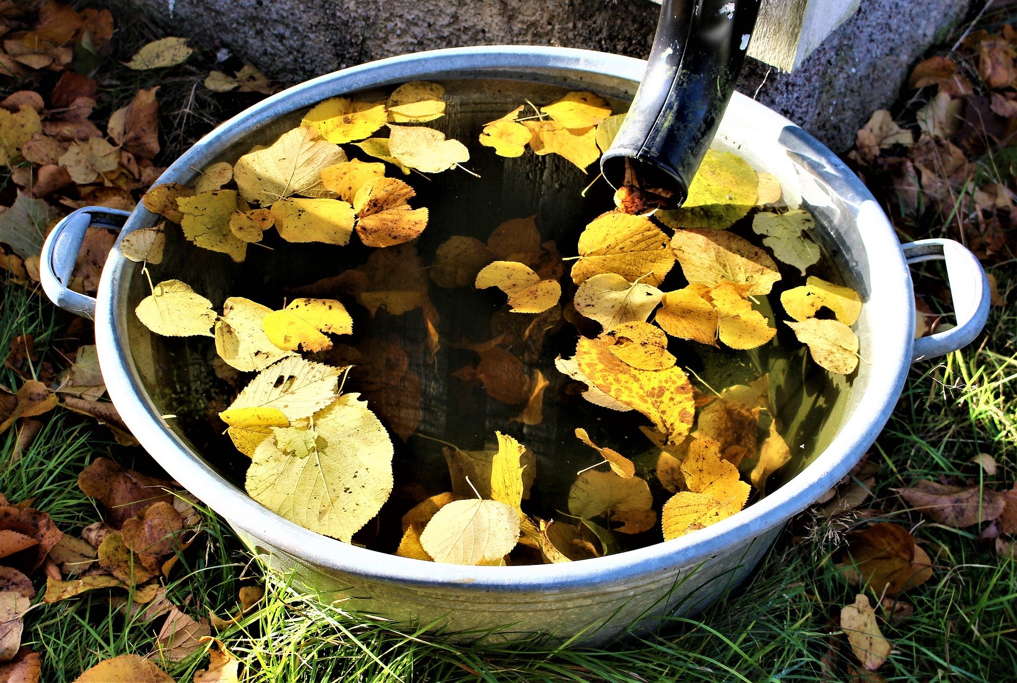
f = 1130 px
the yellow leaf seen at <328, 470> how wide It's about 10.0 cm across.
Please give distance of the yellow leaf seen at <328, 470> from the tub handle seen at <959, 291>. Roughly 47.0 cm in a straight line.
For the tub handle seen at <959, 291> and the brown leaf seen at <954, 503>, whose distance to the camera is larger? The more distant is the brown leaf.
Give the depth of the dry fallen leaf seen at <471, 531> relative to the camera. That's 76.7 cm.
